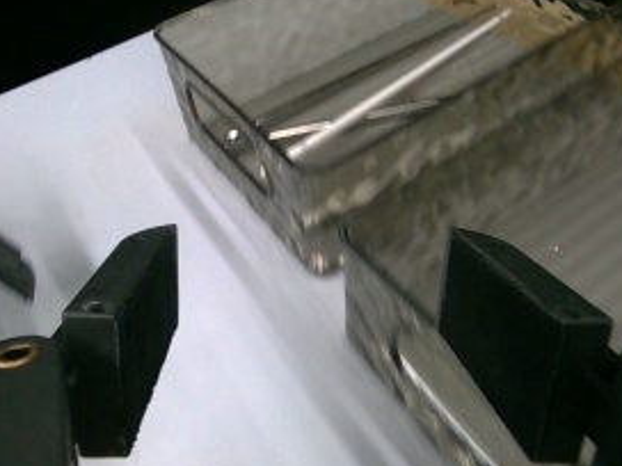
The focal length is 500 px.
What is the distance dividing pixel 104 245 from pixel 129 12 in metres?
0.322

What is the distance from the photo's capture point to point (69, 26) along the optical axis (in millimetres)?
468

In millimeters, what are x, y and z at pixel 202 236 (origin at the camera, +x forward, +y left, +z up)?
(275, 61, -2)

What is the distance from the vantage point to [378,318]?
182 millimetres

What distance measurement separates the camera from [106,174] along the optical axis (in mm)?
312

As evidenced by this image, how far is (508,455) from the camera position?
154mm

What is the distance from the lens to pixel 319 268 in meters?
0.248

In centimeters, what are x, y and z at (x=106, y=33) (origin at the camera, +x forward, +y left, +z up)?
(49.0, 21.2, 20.7)

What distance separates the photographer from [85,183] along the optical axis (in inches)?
12.16

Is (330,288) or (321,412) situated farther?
(330,288)

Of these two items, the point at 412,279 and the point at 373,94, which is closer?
the point at 412,279

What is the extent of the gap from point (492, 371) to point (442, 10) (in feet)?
1.235

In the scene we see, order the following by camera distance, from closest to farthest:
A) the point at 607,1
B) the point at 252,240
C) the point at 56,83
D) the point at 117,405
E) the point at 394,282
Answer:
the point at 117,405, the point at 394,282, the point at 252,240, the point at 607,1, the point at 56,83

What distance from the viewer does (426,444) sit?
0.201 meters

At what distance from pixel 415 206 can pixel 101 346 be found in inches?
6.10

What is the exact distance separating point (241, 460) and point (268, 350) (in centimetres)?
4.9

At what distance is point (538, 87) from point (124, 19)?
16.19 inches

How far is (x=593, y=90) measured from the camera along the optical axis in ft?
0.746

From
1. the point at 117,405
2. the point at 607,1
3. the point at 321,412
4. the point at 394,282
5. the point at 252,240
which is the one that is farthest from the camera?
the point at 607,1

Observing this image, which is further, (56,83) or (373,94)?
(56,83)

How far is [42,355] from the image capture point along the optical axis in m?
0.061

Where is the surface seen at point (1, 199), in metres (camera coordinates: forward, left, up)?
(0.304, 0.202, 0.022)

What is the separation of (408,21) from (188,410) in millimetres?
327
